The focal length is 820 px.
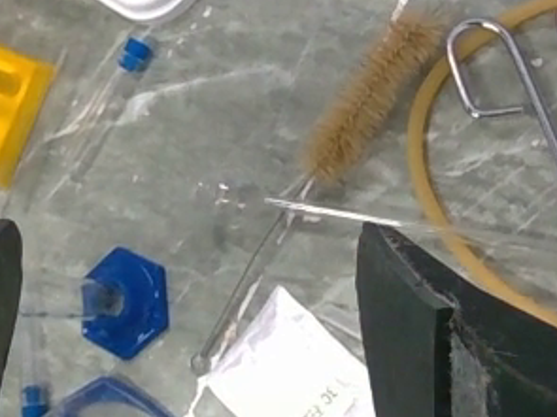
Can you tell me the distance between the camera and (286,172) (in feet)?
1.32

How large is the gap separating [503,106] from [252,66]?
0.422 feet

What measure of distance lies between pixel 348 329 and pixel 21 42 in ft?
0.89

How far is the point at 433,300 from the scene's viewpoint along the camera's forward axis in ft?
0.34

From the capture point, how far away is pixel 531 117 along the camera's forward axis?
0.36 metres

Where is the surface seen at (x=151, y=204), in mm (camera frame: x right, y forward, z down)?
(-68, 432, -3)

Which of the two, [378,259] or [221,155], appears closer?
[378,259]

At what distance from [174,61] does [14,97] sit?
0.10 meters

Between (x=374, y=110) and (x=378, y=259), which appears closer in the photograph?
(x=378, y=259)

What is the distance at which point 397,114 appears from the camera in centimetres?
38.3

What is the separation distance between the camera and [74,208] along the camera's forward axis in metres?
0.45

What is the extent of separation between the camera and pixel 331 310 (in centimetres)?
38.1

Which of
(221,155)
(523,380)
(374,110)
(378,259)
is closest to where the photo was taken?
(523,380)

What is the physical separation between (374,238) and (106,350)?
315 millimetres

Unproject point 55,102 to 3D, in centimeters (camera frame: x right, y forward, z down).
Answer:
(-13.2, 47.1, -6.2)

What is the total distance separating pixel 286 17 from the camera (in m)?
0.41

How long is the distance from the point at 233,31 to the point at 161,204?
0.10 metres

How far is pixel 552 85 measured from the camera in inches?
13.96

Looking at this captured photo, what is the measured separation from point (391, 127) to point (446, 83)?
0.03m

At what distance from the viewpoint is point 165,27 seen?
0.45 meters

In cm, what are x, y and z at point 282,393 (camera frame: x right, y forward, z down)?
(0.1, 38.1, 8.3)

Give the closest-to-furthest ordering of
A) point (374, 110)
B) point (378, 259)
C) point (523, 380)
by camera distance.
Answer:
1. point (523, 380)
2. point (378, 259)
3. point (374, 110)
